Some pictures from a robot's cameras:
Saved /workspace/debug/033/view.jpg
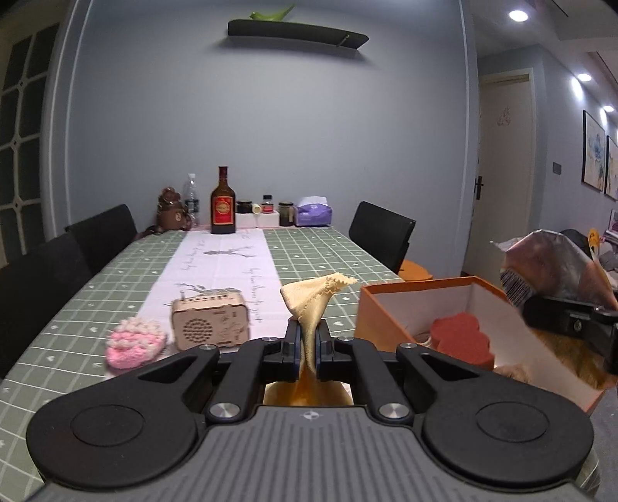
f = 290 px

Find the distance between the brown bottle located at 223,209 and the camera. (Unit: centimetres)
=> 101.4 centimetres
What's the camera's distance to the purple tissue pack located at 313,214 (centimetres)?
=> 118.2 centimetres
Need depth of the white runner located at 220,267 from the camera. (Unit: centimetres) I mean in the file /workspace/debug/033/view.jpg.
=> 72.0 centimetres
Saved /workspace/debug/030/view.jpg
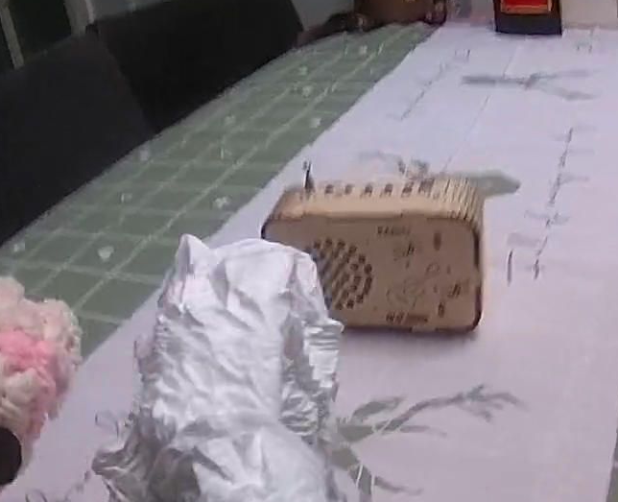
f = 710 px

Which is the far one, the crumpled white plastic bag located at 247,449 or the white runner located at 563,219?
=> the white runner
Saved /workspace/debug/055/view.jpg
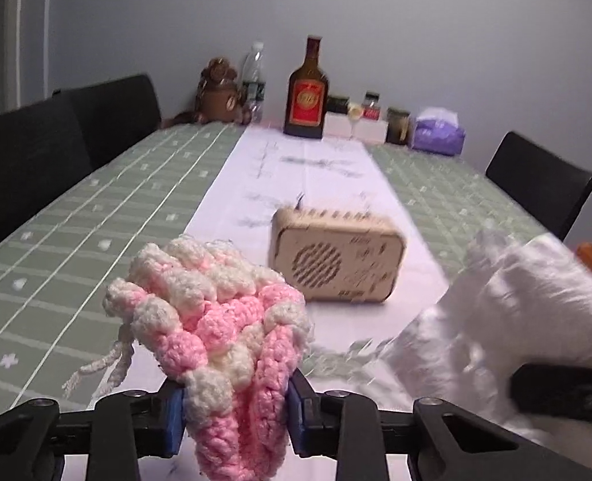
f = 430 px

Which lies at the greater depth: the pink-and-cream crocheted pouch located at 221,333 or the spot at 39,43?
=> the spot at 39,43
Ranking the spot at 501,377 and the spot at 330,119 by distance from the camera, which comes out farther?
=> the spot at 330,119
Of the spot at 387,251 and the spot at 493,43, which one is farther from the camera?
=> the spot at 493,43
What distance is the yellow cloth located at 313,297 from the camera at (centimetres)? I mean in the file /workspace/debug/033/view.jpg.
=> 15.6 centimetres
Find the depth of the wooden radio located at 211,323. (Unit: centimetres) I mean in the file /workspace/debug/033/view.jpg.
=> 38.3 centimetres
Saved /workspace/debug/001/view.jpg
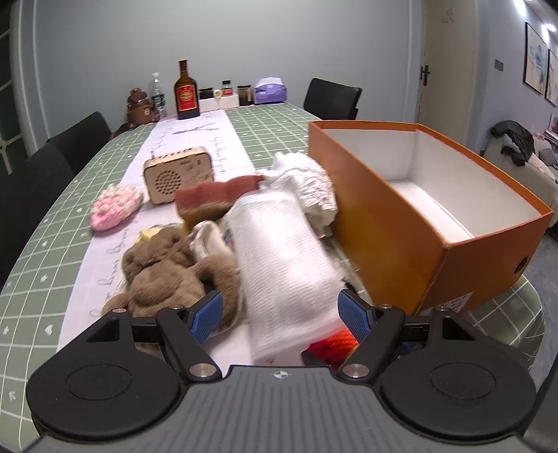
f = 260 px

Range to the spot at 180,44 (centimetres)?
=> 87.1 centimetres
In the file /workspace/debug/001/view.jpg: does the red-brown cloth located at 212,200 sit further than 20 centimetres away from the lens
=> yep
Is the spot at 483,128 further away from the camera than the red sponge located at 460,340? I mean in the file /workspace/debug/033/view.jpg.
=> yep
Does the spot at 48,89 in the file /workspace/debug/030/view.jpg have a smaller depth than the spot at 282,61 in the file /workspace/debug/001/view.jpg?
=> yep
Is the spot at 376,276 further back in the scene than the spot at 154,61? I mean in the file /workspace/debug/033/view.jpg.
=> nope
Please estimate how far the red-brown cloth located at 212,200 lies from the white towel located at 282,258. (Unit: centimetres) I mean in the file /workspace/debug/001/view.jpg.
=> 13.8 centimetres
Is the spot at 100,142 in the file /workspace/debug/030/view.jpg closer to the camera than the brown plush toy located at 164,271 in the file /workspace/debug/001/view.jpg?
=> nope
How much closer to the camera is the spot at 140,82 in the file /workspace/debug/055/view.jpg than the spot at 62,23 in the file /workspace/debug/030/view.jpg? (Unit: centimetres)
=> 67.7 centimetres
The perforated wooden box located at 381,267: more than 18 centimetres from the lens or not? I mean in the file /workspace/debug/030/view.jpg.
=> yep
